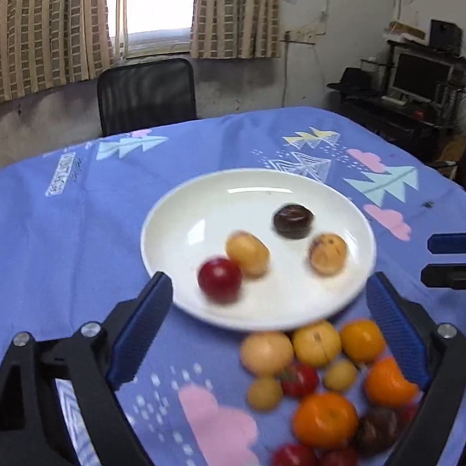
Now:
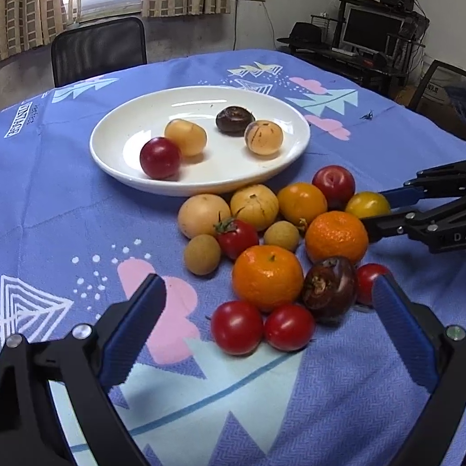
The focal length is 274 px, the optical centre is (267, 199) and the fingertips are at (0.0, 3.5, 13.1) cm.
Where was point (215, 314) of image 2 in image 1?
[274, 451]
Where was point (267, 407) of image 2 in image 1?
out of view
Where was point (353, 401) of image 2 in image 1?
out of view
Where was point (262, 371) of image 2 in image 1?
out of view
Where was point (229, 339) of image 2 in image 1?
out of view
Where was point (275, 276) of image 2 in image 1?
[333, 429]
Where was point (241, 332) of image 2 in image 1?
out of view
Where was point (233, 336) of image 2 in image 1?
out of view
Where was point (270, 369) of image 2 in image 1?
out of view
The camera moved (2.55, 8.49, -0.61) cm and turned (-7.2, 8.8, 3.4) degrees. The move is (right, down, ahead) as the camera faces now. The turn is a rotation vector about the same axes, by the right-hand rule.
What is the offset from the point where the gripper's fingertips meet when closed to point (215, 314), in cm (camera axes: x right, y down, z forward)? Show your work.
Match in image 1: (274, 451)
Lens distortion: too large to triangulate
Depth by eye ≈ 14.4 cm
Right of the camera ≈ -3.0 cm
Down from the camera ≈ 6.5 cm
From the fingertips = (right, down, depth) - fingertips = (-3.0, 6.5, 14.4) - (0.0, 3.5, 13.1) = (-3.0, 3.0, 1.3) cm
Between the fingers? no
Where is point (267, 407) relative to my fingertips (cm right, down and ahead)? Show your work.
Match in image 1: out of view, so can't triangulate
Depth by eye ≈ 11.6 cm
Right of the camera ≈ 0.0 cm
Down from the camera ≈ 11.2 cm
From the fingertips = (right, down, depth) - fingertips = (0.0, 11.2, 11.6) - (0.0, 3.5, 13.1) = (0.0, 7.7, -1.5) cm
Between the fingers? no
